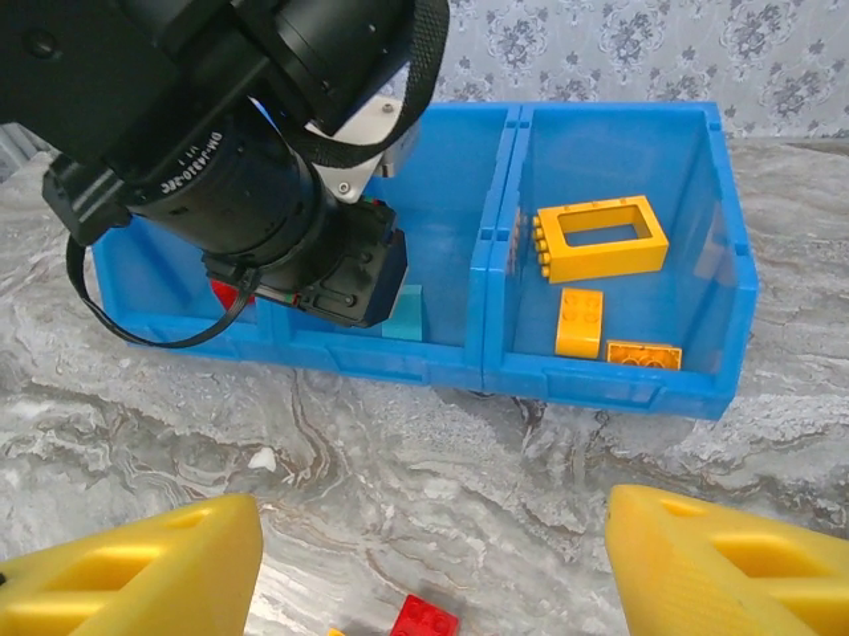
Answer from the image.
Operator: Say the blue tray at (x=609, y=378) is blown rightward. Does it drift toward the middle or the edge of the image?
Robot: The edge
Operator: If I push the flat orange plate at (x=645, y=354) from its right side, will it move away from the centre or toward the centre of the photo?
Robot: Toward the centre
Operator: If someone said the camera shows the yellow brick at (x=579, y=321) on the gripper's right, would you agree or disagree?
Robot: Agree
